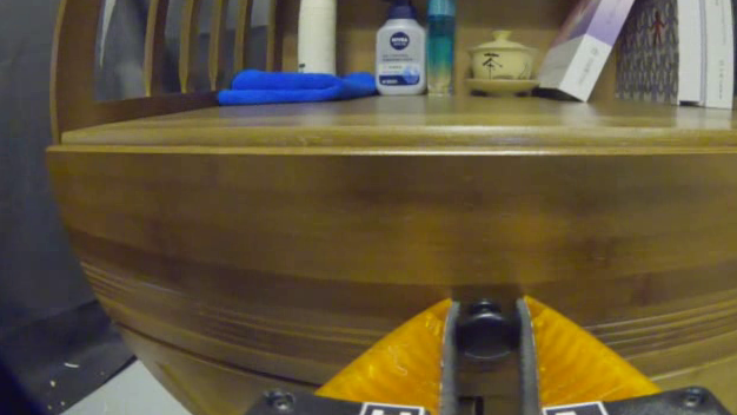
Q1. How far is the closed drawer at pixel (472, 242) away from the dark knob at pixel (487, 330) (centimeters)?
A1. about 3.8 cm

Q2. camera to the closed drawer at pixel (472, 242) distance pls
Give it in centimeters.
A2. about 13.4 cm

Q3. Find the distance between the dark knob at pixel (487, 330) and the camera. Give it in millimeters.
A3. about 124 mm

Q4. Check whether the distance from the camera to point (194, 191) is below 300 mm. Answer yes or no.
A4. yes

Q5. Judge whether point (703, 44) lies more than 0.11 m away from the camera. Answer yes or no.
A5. yes

